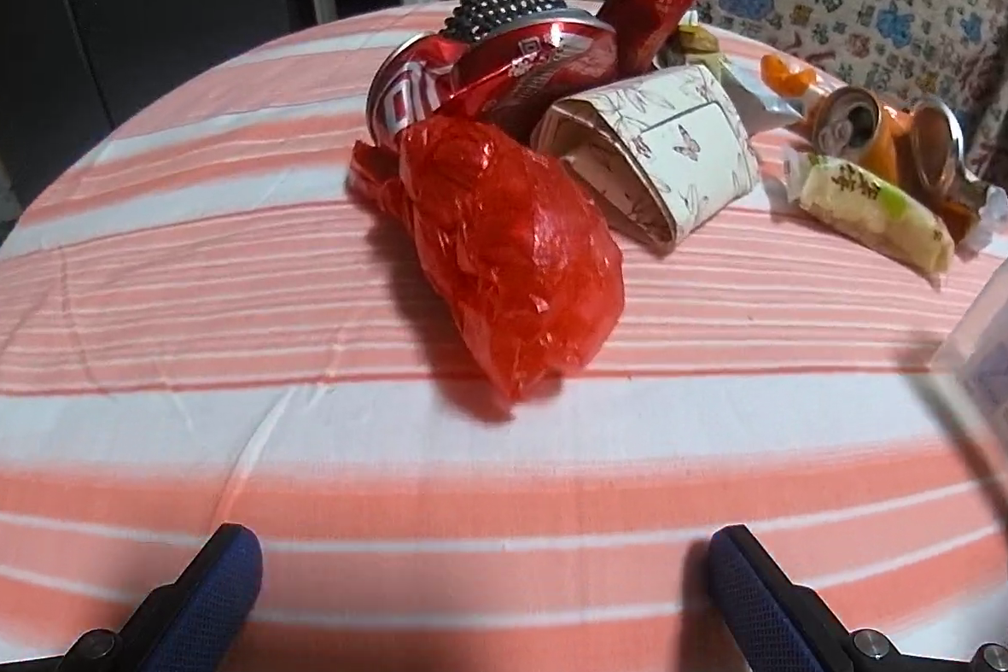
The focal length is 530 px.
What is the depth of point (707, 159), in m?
0.179
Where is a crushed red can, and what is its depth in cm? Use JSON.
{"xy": [504, 79], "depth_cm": 15.4}
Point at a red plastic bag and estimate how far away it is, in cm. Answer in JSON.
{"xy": [518, 248], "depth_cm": 12.1}
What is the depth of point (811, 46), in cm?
57.2
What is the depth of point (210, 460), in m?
0.135
